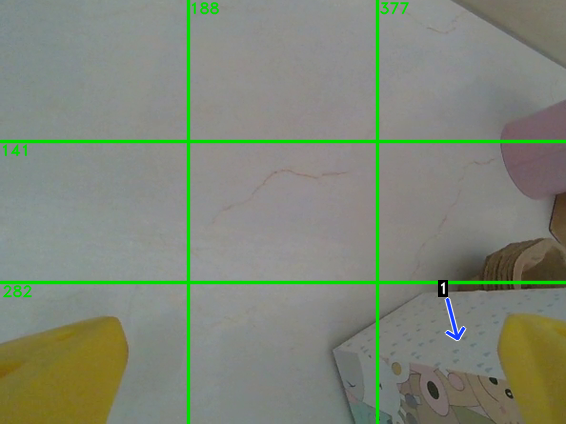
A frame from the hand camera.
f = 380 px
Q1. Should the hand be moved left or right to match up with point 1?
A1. right

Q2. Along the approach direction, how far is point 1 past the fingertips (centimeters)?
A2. 8.1cm

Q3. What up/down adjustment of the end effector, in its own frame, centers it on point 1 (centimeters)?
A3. down by 8.8cm

